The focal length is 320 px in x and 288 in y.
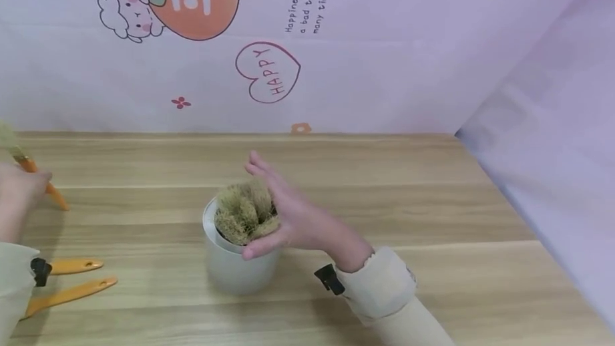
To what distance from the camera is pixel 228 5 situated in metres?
0.426

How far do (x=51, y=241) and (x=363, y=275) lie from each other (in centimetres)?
43.8

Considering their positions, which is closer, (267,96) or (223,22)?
(223,22)

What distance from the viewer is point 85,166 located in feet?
1.699

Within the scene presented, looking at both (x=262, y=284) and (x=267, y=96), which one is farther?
(x=267, y=96)

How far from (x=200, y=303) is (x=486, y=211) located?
512 mm

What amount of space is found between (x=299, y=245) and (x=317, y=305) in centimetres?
16.0

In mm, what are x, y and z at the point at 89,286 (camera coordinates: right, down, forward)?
(-289, 169, 384)

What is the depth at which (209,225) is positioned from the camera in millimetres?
340

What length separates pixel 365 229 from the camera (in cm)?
56.0

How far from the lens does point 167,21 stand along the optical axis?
42.8cm

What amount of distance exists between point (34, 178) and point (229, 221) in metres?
0.274

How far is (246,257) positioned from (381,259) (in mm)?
137

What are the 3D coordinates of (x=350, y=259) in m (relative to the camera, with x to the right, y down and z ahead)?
(0.041, 0.095, 0.327)

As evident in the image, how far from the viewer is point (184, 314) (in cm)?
39.3

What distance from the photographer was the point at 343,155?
0.656 m

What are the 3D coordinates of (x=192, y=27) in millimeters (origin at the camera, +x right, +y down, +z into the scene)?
(-167, -237, 443)

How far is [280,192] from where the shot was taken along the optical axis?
13.55 inches

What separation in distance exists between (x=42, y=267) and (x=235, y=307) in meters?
0.239

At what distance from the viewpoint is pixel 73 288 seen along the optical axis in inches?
14.89
